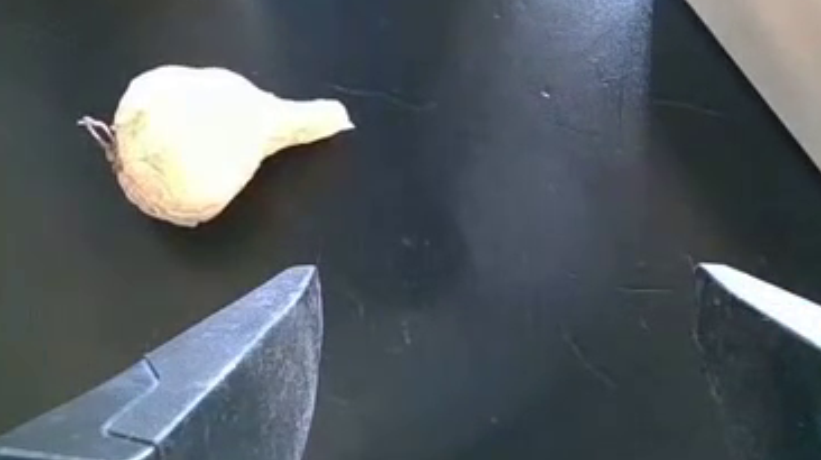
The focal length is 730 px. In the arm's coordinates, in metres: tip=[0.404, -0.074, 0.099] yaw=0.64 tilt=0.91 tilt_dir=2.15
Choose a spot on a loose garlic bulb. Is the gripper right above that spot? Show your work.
Loose garlic bulb: at (203, 138)
Where the gripper would land: (463, 439)
Gap right in the image ≈ -0.074 m
Gap up in the image ≈ 0.070 m
Image right, in the arm's axes = (cos(yaw), sin(yaw)) = (cos(0.64), sin(0.64)) = (0.802, 0.597)
Image up, in the arm's axes = (-sin(yaw), cos(yaw)) = (-0.597, 0.802)
Move = gap right * image right + gap up * image up = -0.074 * (0.802, 0.597) + 0.070 * (-0.597, 0.802) = (-0.101, 0.012) m
New position = tip + move = (0.404, -0.074) + (-0.101, 0.012) = (0.303, -0.062) m
Length of the move = sqrt((-0.101)^2 + 0.012^2) = 0.102 m
Lined up (within 0.02 m)? 0.102 >= 0.02, so no
